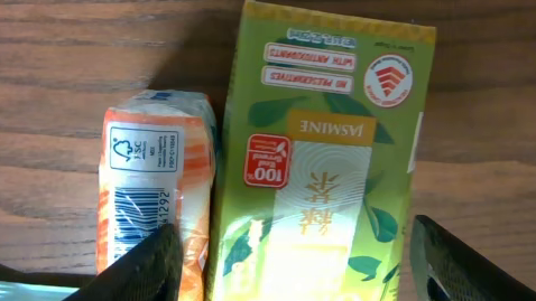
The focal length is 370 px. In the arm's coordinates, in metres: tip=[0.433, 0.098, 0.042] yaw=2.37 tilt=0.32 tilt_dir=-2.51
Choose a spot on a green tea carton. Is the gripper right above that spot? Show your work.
Green tea carton: pixel (330, 74)
Spot straight below the gripper: (285, 234)
Gap right in the image ≈ 0.011 m
Gap up in the image ≈ 0.046 m
Image right, in the arm's axes = (cos(yaw), sin(yaw)) = (cos(2.37), sin(2.37)) = (-0.717, 0.697)
Image up, in the arm's axes = (-sin(yaw), cos(yaw)) = (-0.697, -0.717)
Move = gap right × image right + gap up × image up = 0.011 × (-0.717, 0.697) + 0.046 × (-0.697, -0.717) = (-0.040, -0.025) m
Goal = tip + move = (0.433, 0.098) + (-0.040, -0.025) = (0.393, 0.073) m
Length of the move = √((-0.040)² + (-0.025)²) = 0.047 m
Lined up (within 0.02 m)? 0.047 ≥ 0.02, so no
